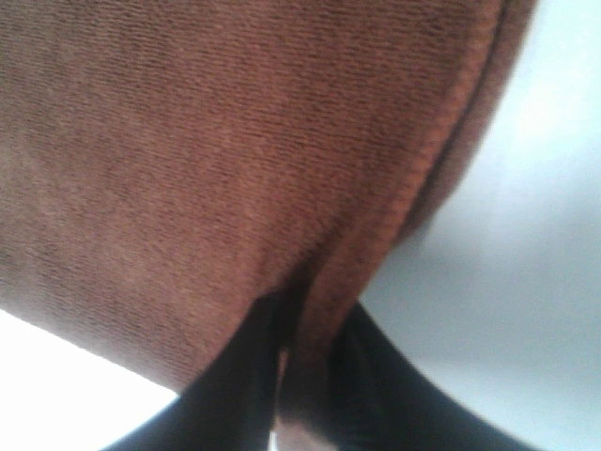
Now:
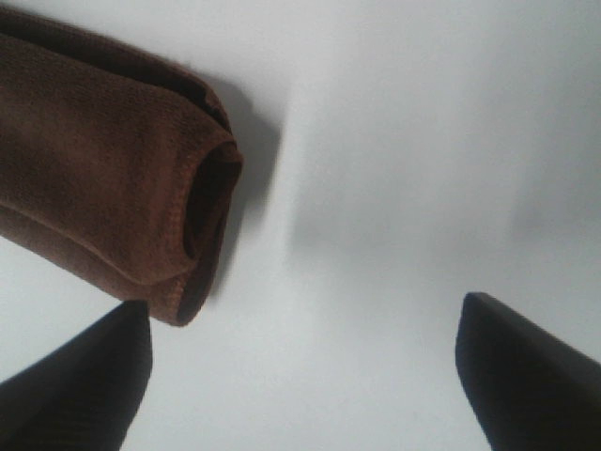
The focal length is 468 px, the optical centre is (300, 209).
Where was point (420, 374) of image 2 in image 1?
out of view
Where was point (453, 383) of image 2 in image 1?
out of view
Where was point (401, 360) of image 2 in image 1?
out of view
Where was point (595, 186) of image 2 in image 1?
out of view
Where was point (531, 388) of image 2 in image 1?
on the gripper
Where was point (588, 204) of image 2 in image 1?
out of view
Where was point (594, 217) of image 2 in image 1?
out of view
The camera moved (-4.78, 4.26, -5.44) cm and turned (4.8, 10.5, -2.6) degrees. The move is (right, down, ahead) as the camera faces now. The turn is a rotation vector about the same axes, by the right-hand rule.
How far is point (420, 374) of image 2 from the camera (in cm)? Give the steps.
Match in image 1: out of view, so can't triangulate
Depth ≈ 18.6 cm
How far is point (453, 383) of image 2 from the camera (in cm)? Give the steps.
Match in image 1: out of view, so can't triangulate
Depth ≈ 18.3 cm
